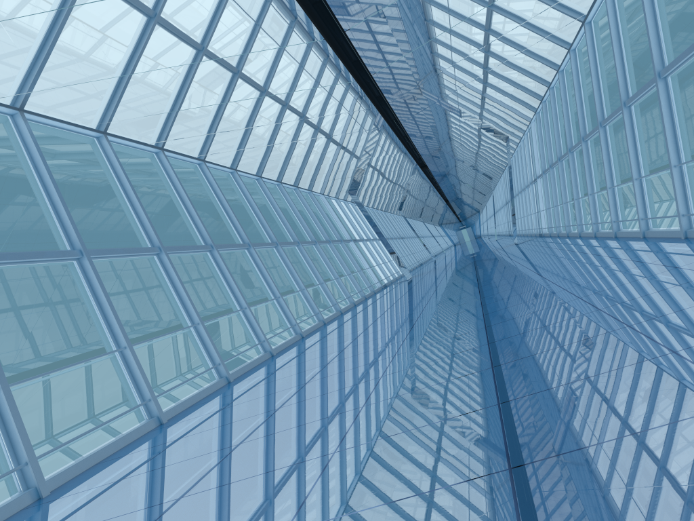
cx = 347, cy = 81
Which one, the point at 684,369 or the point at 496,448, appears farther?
the point at 684,369

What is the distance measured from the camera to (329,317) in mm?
14979

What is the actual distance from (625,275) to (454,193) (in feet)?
104

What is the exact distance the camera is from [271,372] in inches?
320

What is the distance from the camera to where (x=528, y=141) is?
2453cm

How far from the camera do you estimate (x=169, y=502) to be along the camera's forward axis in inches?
137

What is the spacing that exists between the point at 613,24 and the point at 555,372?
8.61 m

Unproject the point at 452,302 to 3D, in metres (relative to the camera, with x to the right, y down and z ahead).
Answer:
(1.73, 3.64, 9.44)

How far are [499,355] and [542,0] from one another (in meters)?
6.71

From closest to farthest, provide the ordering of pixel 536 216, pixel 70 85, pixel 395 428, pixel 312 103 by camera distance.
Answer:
pixel 395 428
pixel 70 85
pixel 312 103
pixel 536 216

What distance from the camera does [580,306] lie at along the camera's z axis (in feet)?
17.8

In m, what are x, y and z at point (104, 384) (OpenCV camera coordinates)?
(-15.15, 18.96, 35.88)

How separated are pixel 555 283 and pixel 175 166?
3334 centimetres

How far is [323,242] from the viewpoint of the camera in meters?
19.8

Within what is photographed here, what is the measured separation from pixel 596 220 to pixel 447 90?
204 inches

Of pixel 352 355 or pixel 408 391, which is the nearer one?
pixel 408 391

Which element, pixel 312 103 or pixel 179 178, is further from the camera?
pixel 179 178

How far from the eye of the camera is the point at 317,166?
1693cm

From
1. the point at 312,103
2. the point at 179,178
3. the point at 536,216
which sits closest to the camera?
the point at 312,103

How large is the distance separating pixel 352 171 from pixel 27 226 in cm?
3429

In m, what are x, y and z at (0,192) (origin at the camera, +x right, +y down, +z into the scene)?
(-26.69, 8.52, 44.18)

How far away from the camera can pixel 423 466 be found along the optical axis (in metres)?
2.71

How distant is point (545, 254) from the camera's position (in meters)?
13.2
